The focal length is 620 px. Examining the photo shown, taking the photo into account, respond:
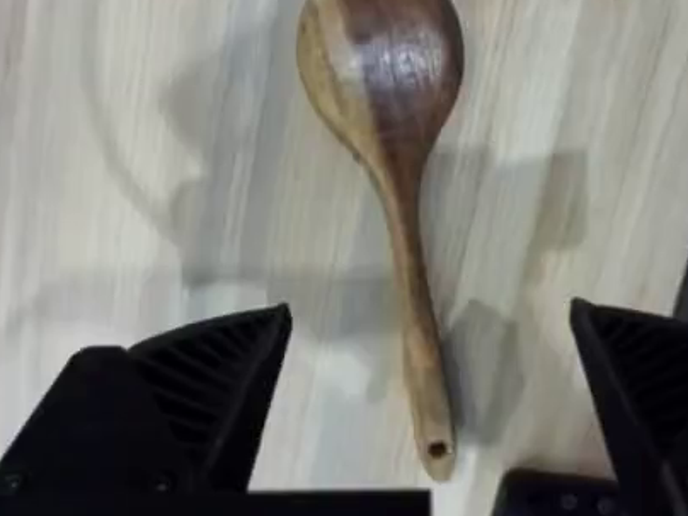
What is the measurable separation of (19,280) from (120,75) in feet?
0.318

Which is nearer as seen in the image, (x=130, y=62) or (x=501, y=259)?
(x=130, y=62)

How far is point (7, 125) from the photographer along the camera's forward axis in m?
0.271

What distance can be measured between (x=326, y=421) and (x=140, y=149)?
5.91 inches

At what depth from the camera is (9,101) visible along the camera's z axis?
0.882 feet

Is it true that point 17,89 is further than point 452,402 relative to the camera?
No

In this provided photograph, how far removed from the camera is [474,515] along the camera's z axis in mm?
321

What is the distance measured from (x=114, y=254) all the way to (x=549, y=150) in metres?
0.201

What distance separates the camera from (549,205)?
0.290m

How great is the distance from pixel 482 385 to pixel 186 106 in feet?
0.622

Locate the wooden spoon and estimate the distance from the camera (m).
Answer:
(389, 167), 0.270 m

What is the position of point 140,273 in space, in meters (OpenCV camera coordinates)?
(-0.088, 0.007, 0.286)

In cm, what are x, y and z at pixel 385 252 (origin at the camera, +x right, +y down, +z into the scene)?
(2.0, -0.2, 29.1)

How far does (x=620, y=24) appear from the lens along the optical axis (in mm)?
276

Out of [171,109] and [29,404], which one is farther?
[29,404]

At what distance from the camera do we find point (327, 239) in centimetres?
28.8

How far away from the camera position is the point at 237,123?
275 millimetres

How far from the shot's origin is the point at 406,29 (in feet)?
0.847
